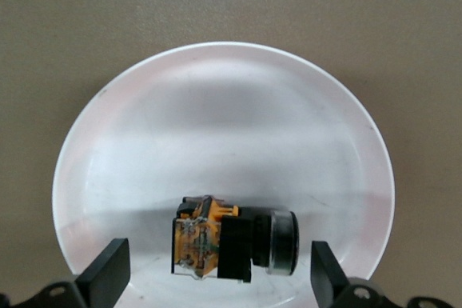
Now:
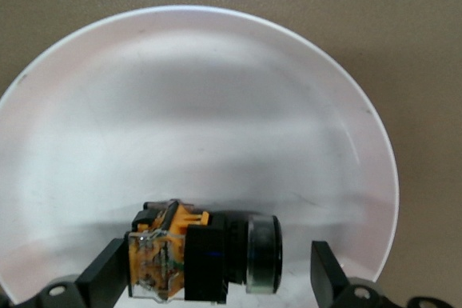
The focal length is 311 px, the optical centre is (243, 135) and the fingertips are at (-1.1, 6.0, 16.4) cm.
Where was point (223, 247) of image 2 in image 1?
[251, 234]
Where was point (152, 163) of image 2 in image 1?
[192, 164]
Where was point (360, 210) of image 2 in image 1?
[362, 208]
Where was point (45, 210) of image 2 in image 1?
[101, 200]
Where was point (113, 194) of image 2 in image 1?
[157, 189]
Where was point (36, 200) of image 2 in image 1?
[94, 191]
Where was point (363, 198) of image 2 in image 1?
[365, 198]
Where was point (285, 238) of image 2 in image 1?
[301, 230]
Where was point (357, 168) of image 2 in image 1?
[361, 174]
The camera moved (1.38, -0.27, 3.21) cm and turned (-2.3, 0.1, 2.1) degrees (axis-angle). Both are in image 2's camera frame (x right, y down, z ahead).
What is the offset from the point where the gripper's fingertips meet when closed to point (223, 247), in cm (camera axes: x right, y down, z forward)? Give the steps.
Match in image 1: (251, 234)
Lens distortion: small
With the camera's turn undone = (251, 234) rotated by (2.3, -0.1, -2.1) degrees = (254, 220)
Disparity in x = 254 - 223 = 31 px
Pixels from centre = 254 - 243 = 11 px
Depth = (focal length × move right - pixels from centre × move ahead) / disparity = (311 × 1.38 - 11 × 3.21) / 31 = (429.18 - 35.31) / 31 = 393.87 / 31 = 12.7 cm
Right of the camera = (x - centre x) × depth / focal length = (223 - 243) × 12.7 / 311 = -0.8 cm
Down from the camera = (y - centre y) × depth / focal length = (247 - 135) × 12.7 / 311 = 4.6 cm
From the fingertips = (right, down, depth) - fingertips = (-0.8, 4.6, 12.7) - (-1.1, 6.0, 16.4) = (0.3, -1.4, -3.7) cm
Would closing now pinch that exact spot? maybe
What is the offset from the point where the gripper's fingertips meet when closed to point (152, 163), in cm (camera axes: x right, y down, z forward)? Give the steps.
Match in image 1: (192, 164)
Lens distortion: small
With the camera's turn undone = (192, 164) rotated by (2.3, -0.1, -2.1) degrees = (192, 153)
Disparity in x = 192 - 152 = 40 px
Pixels from centre = 192 - 243 = -51 px
Depth = (focal length × move right - pixels from centre × move ahead) / disparity = (311 × 1.38 - (-51) × 3.21) / 40 = (429.18 - (-163.71)) / 40 = 592.89 / 40 = 14.8 cm
Right of the camera = (x - centre x) × depth / focal length = (152 - 243) × 14.8 / 311 = -4.3 cm
Down from the camera = (y - centre y) × depth / focal length = (163 - 135) × 14.8 / 311 = 1.3 cm
From the fingertips = (right, down, depth) - fingertips = (-4.3, 1.3, 14.8) - (-1.1, 6.0, 16.4) = (-3.2, -4.7, -1.6) cm
Would closing now pinch that exact spot? no
